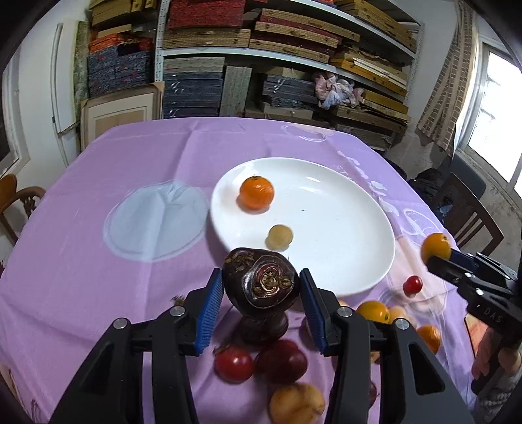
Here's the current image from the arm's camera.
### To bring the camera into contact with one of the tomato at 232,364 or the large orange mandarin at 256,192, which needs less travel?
the tomato

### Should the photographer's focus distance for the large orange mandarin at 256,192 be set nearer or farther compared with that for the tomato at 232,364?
farther

